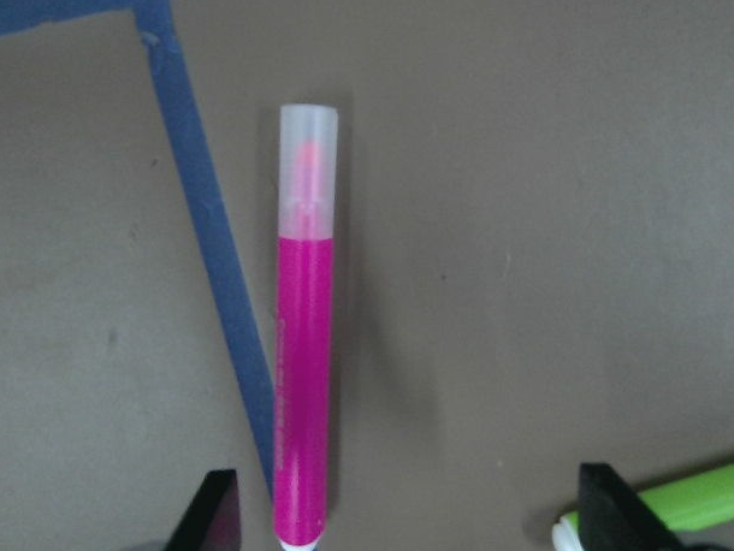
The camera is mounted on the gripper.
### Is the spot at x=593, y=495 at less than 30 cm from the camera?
yes

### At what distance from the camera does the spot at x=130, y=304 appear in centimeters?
16.5 cm

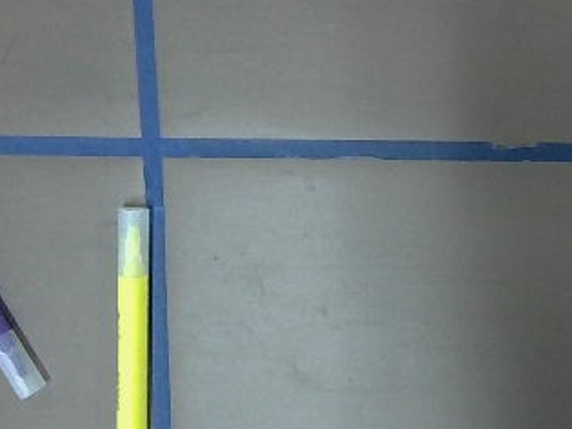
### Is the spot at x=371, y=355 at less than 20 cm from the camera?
no

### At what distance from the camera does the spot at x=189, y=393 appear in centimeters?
46.2 cm

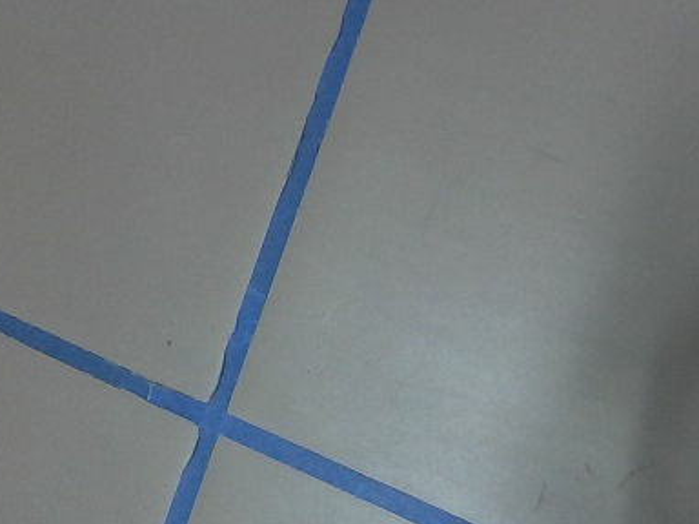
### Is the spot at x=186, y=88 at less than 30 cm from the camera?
no

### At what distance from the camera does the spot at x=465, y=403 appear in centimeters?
33.4 cm

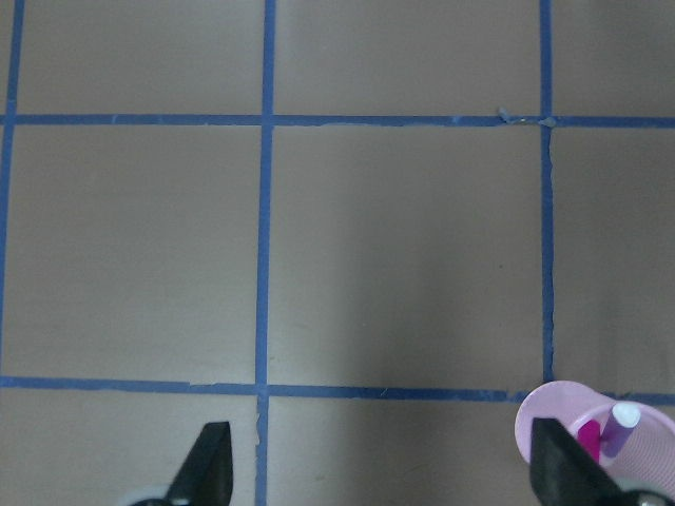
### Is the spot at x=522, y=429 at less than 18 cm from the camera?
no

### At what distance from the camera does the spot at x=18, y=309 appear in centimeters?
43.9 cm

